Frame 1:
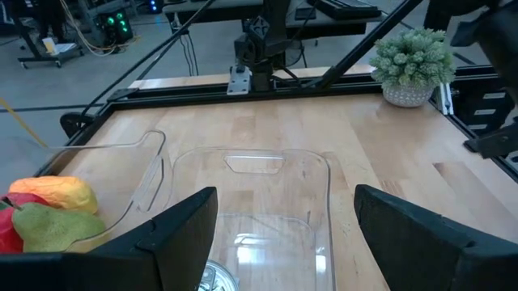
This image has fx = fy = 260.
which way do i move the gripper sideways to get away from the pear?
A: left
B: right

B

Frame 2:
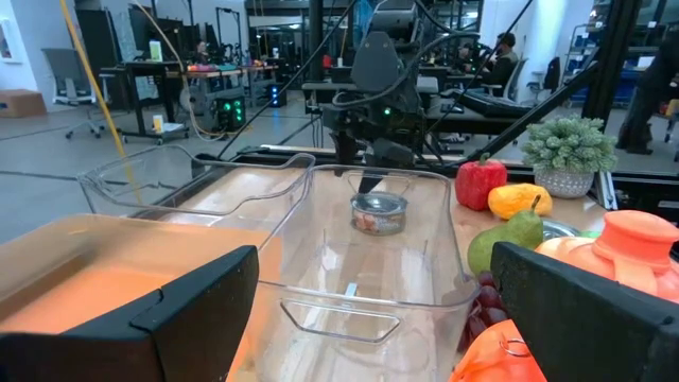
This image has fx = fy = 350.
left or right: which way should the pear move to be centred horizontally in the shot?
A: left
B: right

A

